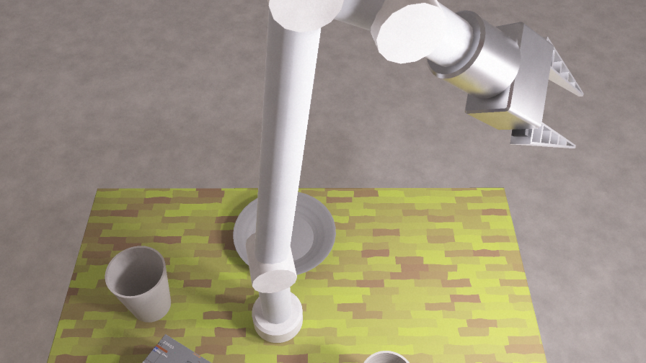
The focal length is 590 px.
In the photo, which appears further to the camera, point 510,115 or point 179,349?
point 179,349

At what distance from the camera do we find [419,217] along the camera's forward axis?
102.6cm

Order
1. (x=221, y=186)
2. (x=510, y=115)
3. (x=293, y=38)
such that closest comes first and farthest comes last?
1. (x=293, y=38)
2. (x=510, y=115)
3. (x=221, y=186)

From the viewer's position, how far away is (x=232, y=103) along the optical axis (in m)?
2.063

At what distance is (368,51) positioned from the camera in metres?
2.237

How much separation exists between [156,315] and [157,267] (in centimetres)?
7.1

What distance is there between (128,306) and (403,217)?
1.533 feet

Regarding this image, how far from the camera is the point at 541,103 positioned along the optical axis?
577 mm

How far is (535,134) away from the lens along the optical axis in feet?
2.009

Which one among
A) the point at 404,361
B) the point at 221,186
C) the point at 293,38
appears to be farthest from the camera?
the point at 221,186

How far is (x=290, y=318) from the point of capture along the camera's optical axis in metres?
0.870

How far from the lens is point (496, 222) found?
1.019 metres

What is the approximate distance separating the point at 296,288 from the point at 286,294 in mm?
128

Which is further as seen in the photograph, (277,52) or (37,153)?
(37,153)

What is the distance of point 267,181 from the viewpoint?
61.4cm

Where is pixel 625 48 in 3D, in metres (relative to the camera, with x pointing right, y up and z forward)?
(1.148, 0.505, 2.254)

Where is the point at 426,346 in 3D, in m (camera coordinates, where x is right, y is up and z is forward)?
(0.154, -0.244, 0.881)

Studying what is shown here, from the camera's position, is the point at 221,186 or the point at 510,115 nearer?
the point at 510,115

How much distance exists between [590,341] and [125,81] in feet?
5.603

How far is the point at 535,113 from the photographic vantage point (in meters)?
0.570

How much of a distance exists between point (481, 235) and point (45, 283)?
1216 mm

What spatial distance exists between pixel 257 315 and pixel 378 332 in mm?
184

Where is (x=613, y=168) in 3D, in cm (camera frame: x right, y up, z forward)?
(92.3, 4.2, 188.8)
